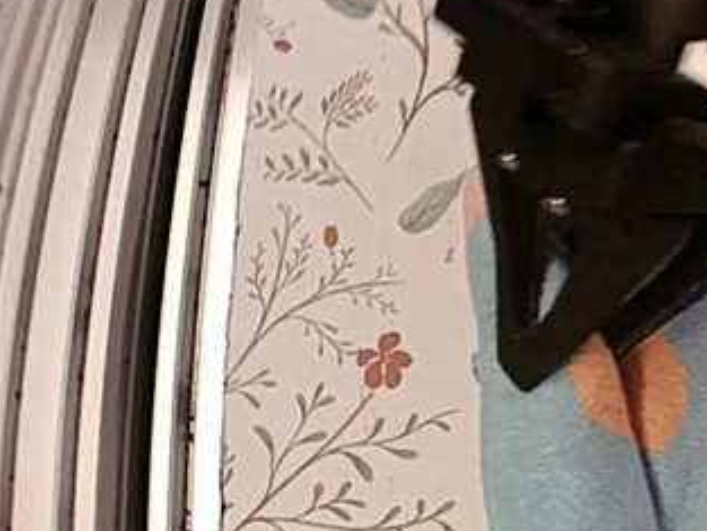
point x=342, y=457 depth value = 24.7 cm
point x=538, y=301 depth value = 19.9 cm
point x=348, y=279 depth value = 26.6 cm
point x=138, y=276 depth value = 29.3 cm
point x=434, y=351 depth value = 25.1 cm
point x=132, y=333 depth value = 28.6 cm
